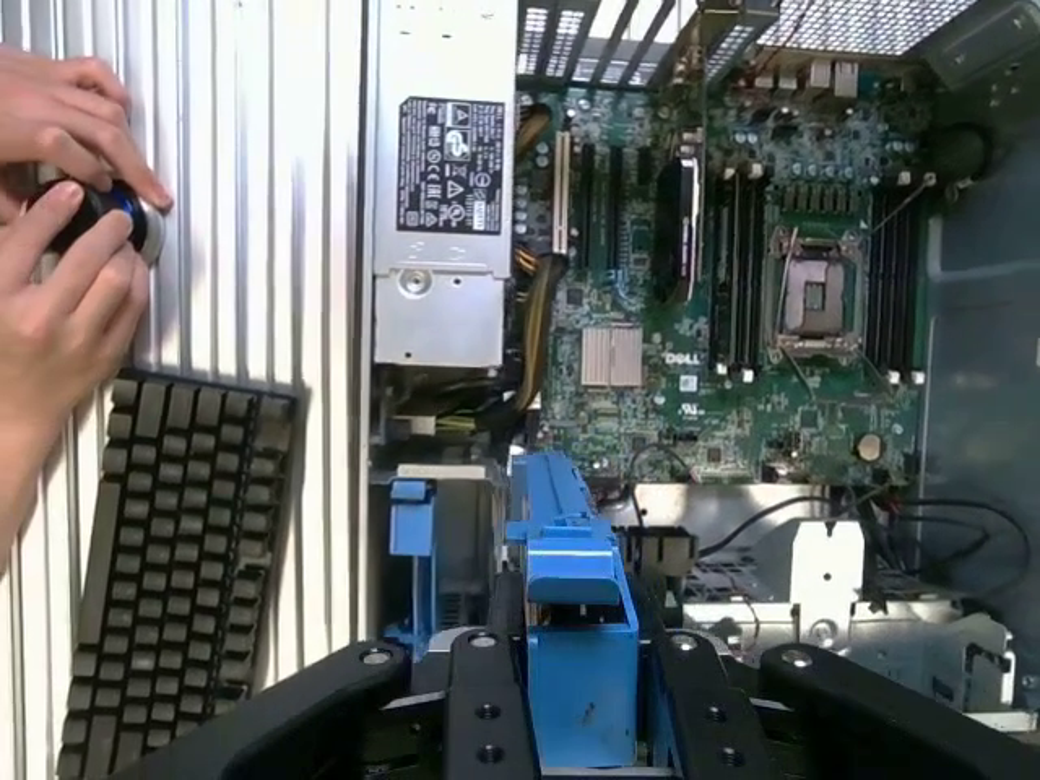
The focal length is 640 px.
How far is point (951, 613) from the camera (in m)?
0.423
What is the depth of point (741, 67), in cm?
45.1
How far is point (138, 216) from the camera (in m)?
0.433
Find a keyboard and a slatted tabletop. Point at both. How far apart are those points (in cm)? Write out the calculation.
Keyboard: pixel (171, 553), depth ~ 44.5 cm
Slatted tabletop: pixel (325, 244), depth ~ 47.5 cm
Difference in the image plane ~ 24.5 cm
Depth difference = 47.5 - 44.5 = 3.0 cm
Distance = sqrt(difference in the image plane**2 + depth difference**2) = sqrt(24.5**2 + 3.0**2) = 24.7 cm
